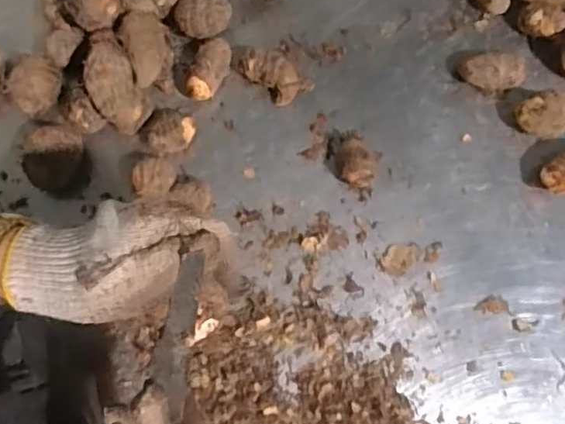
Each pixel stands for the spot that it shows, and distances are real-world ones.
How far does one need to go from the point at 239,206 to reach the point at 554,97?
0.323m

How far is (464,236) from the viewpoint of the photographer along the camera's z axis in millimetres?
558

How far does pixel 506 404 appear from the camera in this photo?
1.721 feet

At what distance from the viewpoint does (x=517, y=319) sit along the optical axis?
53.8cm

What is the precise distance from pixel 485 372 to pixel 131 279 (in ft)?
1.174

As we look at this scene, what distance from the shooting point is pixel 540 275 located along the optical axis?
55.2 cm

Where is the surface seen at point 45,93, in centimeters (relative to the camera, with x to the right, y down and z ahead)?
(-23.7, -11.9, 55.4)

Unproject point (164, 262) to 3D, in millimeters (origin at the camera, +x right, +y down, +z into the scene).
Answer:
(-68, 28, 322)

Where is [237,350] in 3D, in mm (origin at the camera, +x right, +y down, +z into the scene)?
(-42, 127, 525)

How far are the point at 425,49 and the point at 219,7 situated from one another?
8.82 inches

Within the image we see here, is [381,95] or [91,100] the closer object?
[91,100]

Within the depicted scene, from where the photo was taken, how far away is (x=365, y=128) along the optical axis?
0.586 metres

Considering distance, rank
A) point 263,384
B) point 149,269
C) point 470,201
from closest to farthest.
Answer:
1. point 149,269
2. point 263,384
3. point 470,201

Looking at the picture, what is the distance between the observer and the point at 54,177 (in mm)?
526

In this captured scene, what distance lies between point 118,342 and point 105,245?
230mm

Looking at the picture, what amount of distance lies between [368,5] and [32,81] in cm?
36.2

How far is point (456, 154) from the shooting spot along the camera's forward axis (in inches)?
22.84

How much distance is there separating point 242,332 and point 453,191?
249 mm

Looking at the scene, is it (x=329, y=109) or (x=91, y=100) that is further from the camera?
(x=329, y=109)

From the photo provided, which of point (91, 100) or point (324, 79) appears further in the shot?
point (324, 79)

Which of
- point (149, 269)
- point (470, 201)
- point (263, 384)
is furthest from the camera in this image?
point (470, 201)

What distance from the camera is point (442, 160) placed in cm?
57.7

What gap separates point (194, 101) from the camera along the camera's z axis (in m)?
0.592
